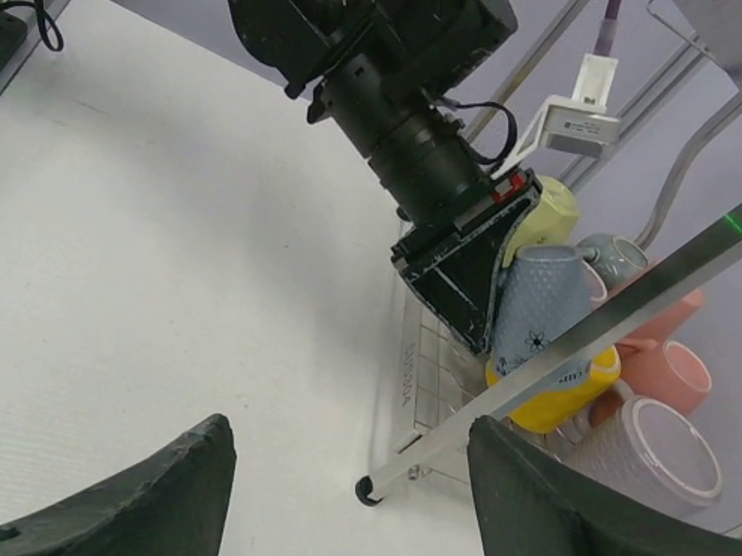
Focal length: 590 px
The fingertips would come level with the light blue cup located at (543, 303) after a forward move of 190 mm.
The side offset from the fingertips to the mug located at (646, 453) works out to 220 mm to the right.
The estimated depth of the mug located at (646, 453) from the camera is 438 mm.
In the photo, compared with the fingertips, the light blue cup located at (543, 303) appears higher.
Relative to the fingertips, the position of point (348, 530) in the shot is lower.
